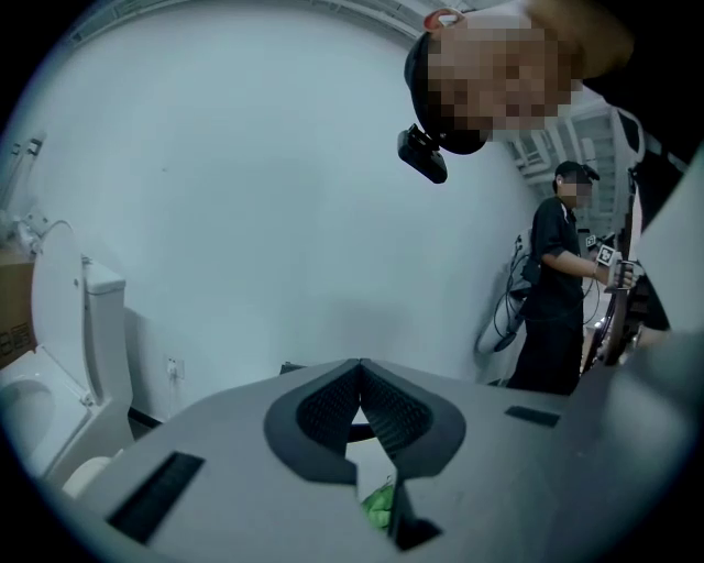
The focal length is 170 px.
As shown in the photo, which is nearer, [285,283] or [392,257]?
[285,283]

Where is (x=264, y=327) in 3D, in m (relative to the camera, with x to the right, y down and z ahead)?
(-0.270, 0.144, 0.460)

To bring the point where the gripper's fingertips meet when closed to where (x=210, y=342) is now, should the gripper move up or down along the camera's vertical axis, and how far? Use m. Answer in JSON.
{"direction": "down", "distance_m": 0.140}

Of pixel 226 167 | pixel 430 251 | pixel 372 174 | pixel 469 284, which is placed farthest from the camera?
pixel 469 284

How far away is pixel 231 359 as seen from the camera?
16.94 inches

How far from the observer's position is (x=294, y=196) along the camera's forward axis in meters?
0.445

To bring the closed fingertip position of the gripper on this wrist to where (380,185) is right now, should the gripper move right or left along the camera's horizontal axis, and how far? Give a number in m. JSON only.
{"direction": "right", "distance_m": 0.085}

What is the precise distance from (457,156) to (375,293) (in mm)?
855

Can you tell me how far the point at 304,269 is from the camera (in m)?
0.479

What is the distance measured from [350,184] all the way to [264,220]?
29.2 cm

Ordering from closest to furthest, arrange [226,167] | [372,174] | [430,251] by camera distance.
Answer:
1. [226,167]
2. [372,174]
3. [430,251]

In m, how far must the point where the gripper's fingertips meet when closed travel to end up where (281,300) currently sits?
0.422

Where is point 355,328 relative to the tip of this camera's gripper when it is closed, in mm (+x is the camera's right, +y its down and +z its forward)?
(0, 113, 445)

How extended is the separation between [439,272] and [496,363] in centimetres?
116.9

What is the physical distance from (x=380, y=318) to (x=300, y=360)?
0.309 metres

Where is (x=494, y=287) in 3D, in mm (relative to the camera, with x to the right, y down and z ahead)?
(905, 50, 883)

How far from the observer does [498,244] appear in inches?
34.66

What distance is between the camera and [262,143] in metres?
0.390

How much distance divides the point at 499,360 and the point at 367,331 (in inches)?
54.74

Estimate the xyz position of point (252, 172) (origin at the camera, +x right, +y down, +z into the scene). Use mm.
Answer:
(-296, -317, 394)

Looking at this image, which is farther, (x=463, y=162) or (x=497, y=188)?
(x=497, y=188)

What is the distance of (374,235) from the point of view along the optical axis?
1.791 ft

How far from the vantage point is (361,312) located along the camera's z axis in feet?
1.822

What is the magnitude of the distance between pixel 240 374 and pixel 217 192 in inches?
22.34

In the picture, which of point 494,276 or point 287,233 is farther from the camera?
point 494,276

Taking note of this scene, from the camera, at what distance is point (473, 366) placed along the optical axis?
0.891 meters

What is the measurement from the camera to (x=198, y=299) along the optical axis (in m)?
0.381
